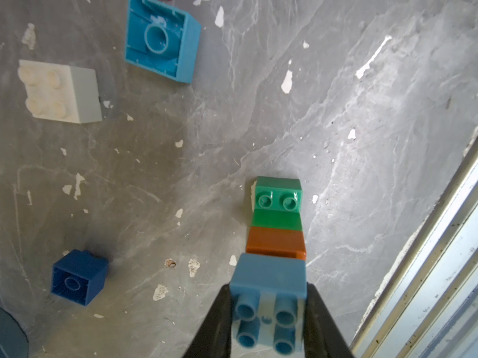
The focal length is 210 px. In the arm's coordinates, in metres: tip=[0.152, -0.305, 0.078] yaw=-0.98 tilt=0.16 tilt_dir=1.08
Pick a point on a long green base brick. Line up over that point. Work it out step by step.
Long green base brick: at (276, 196)
Where the gripper would land: (263, 296)
Offset right in the image ≈ 0.004 m
Offset up in the image ≈ 0.026 m
Image right, in the arm's axes = (cos(yaw), sin(yaw)) = (cos(-0.98), sin(-0.98)) = (0.557, -0.830)
Image up, in the arm's axes = (-sin(yaw), cos(yaw)) = (0.830, 0.557)
Move = offset right · image right + offset up · image up = 0.004 · (0.557, -0.830) + 0.026 · (0.830, 0.557) = (0.024, 0.011) m
Target = tip + move = (0.152, -0.305) + (0.024, 0.011) = (0.176, -0.294) m
Length of the move = √(0.024² + 0.011²) = 0.026 m
Lined up before the move (within 0.02 m)? 0.026 ≥ 0.02, so no
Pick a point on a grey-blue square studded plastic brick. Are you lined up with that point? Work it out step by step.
Grey-blue square studded plastic brick: at (270, 276)
Where the gripper would land: (263, 296)
Offset right in the image ≈ 0.002 m
Offset up in the image ≈ 0.014 m
Image right, in the arm's axes = (cos(yaw), sin(yaw)) = (cos(-0.98), sin(-0.98)) = (0.557, -0.830)
Image up, in the arm's axes = (-sin(yaw), cos(yaw)) = (0.830, 0.557)
Move = offset right · image right + offset up · image up = 0.002 · (0.557, -0.830) + 0.014 · (0.830, 0.557) = (0.013, 0.006) m
Target = tip + move = (0.152, -0.305) + (0.013, 0.006) = (0.165, -0.299) m
Length of the move = √(0.013² + 0.006²) = 0.014 m
Lined up (within 0.02 m)? 0.014 < 0.02, so yes
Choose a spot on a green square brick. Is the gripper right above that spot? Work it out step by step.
Green square brick: at (276, 222)
Where the gripper would land: (263, 296)
Offset right in the image ≈ 0.005 m
Offset up in the image ≈ 0.016 m
Image right, in the arm's axes = (cos(yaw), sin(yaw)) = (cos(-0.98), sin(-0.98)) = (0.557, -0.830)
Image up, in the arm's axes = (-sin(yaw), cos(yaw)) = (0.830, 0.557)
Move = offset right · image right + offset up · image up = 0.005 · (0.557, -0.830) + 0.016 · (0.830, 0.557) = (0.016, 0.005) m
Target = tip + move = (0.152, -0.305) + (0.016, 0.005) = (0.168, -0.300) m
Length of the move = √(0.016² + 0.005²) = 0.017 m
Lined up (within 0.02 m)? 0.017 < 0.02, so yes
